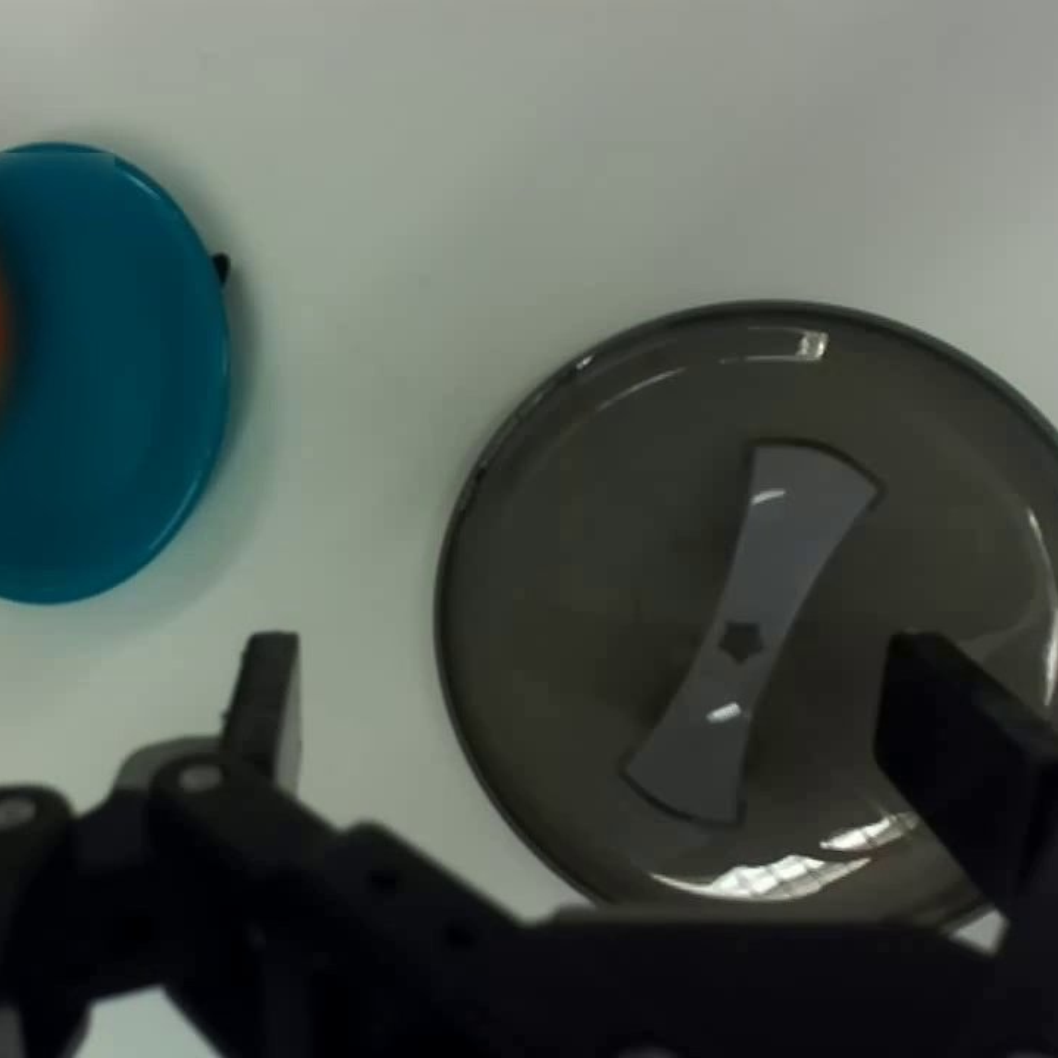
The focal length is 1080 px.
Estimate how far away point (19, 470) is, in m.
0.244
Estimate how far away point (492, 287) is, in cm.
20.8
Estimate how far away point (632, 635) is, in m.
0.198
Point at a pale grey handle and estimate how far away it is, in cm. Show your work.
Position in the image: (813, 494)
Edges: (670, 809), (824, 450)
Span in the image = sqrt((824 - 670)^2 + (809 - 450)^2) = 391 px
Physical span: about 6.9 cm
Distance from the camera = focal length * physical span / span in the image = 1080 * 6.9 / 391 = 19.1 cm
